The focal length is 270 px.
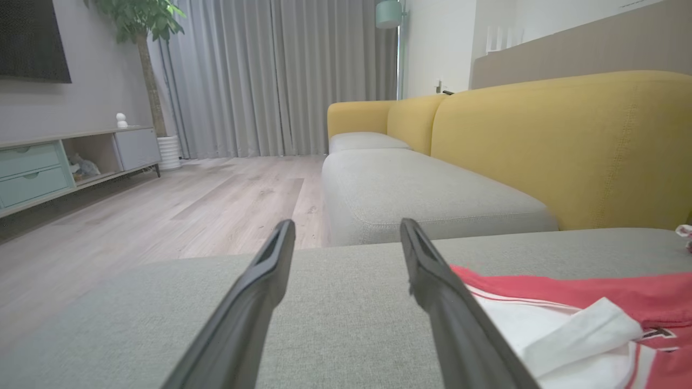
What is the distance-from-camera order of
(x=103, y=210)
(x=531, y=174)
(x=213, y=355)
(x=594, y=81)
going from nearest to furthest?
(x=213, y=355)
(x=594, y=81)
(x=531, y=174)
(x=103, y=210)

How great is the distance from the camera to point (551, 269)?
332mm

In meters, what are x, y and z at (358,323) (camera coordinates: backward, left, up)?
(-0.260, -0.011, -0.117)

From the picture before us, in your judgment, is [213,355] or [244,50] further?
[244,50]

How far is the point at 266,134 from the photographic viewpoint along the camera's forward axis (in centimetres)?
360.0

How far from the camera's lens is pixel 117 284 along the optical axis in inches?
14.30

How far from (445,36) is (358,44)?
5.314 ft

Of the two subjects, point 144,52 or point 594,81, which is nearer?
point 594,81

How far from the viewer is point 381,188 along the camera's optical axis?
771 millimetres

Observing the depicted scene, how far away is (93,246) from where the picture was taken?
1.25m

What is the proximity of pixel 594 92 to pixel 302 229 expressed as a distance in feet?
3.92

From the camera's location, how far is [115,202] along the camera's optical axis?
1.88 m

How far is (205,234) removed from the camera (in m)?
1.34

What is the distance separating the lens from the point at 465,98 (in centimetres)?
126.8

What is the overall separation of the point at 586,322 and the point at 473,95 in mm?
1213

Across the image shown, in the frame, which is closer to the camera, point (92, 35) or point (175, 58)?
point (92, 35)

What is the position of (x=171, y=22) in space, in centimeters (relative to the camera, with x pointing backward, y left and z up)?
(-249.3, 172.6, 179.7)

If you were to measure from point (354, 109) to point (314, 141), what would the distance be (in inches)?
41.02

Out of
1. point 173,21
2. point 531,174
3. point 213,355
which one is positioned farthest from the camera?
point 173,21

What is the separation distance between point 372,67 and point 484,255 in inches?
140.38

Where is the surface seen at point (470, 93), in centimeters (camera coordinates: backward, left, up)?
(-125.5, -59.2, 53.9)

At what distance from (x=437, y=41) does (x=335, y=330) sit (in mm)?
2542

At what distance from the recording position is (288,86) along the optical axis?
3424 millimetres
